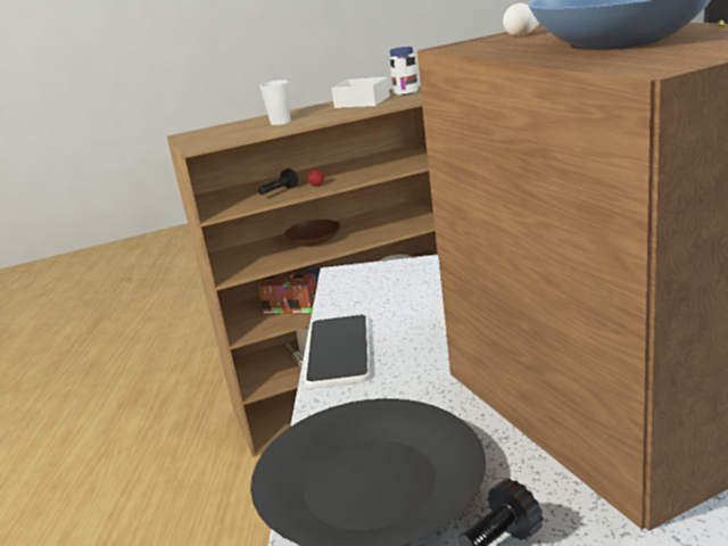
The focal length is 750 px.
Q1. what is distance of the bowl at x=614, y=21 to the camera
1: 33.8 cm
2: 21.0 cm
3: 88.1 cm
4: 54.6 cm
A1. 4

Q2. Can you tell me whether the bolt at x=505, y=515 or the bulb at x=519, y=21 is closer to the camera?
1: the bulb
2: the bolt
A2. 2

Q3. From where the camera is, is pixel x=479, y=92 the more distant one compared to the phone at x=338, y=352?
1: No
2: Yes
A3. 1

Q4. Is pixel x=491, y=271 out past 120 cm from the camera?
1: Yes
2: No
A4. 2

